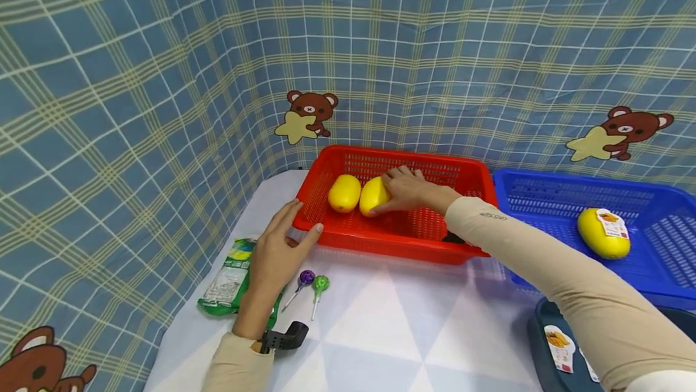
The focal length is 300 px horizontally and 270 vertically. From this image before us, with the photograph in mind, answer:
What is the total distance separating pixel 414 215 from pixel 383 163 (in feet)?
0.535

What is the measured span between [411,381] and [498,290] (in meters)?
0.227

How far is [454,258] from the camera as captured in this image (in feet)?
1.767

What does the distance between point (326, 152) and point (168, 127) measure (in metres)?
0.320

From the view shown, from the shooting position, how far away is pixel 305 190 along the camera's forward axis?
56.5 cm

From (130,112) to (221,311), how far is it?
0.326m

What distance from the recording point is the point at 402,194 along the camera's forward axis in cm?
54.1

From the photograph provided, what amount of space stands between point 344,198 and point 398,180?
118 millimetres

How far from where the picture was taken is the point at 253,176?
64.3 cm

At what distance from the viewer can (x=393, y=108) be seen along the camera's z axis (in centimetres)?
62.4

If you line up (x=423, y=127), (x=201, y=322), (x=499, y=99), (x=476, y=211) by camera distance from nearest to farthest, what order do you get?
(x=476, y=211) < (x=201, y=322) < (x=499, y=99) < (x=423, y=127)

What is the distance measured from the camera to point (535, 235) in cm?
35.8

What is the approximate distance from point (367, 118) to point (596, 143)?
18.67 inches

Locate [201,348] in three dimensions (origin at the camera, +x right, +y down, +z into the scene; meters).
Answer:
(-0.216, 0.250, 0.441)

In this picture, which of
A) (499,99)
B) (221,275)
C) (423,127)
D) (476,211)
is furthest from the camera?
(423,127)

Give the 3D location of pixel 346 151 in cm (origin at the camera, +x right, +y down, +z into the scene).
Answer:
(-0.4, -10.9, 66.6)

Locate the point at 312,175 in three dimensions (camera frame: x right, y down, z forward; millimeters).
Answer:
(-69, -44, 593)

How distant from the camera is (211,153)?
0.473m

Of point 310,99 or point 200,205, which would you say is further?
point 310,99

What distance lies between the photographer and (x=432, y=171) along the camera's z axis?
73.3cm

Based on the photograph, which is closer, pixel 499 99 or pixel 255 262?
pixel 255 262

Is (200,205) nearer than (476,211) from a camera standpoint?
No

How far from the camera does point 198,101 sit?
41.3 cm
